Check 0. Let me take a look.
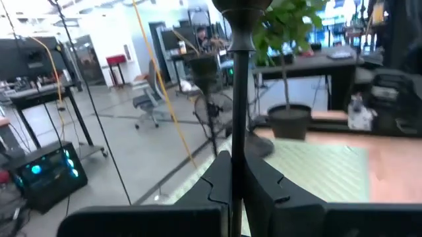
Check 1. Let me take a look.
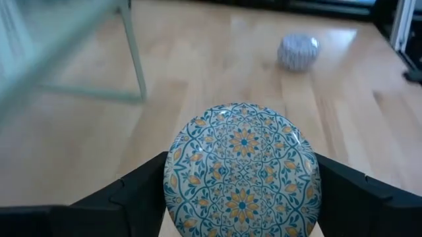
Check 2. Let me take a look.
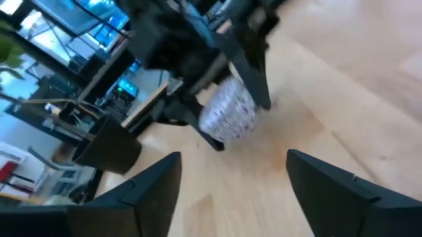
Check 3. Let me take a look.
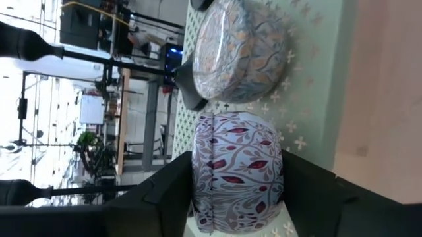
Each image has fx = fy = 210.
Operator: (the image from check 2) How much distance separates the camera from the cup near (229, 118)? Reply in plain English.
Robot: Its depth is about 0.7 ft.
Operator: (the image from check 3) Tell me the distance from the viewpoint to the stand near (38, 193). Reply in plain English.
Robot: The depth is 0.6 ft.
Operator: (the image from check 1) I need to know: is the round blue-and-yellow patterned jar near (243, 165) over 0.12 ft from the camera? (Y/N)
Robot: Y
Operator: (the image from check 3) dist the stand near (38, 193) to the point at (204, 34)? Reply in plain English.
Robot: I get 0.6 ft.
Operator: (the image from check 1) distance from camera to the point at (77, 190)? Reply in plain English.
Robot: Around 0.7 ft.
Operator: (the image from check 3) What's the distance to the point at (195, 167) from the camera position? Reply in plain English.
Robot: Around 0.3 ft.
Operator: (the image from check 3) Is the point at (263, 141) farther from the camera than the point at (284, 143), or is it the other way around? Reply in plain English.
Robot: Farther: the point at (284, 143)
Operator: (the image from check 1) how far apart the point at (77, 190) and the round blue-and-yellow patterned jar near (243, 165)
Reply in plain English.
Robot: Best guess: 0.7 ft.
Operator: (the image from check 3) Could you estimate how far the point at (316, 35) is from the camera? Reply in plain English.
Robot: 0.4 ft.
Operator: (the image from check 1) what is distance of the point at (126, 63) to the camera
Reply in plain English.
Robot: Its depth is about 1.1 ft.
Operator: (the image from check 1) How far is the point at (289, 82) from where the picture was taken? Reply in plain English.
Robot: Looks like 1.1 ft.
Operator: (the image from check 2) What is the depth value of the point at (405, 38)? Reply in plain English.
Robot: It's 0.7 ft away.
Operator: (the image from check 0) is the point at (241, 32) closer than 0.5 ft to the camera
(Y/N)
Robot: Y
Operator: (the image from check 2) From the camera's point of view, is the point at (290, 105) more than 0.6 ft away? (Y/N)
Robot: Y
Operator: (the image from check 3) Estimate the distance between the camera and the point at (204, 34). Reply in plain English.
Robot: It's 0.4 ft away.
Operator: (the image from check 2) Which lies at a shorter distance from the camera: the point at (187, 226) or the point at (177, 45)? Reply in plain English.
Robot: The point at (177, 45) is closer to the camera.
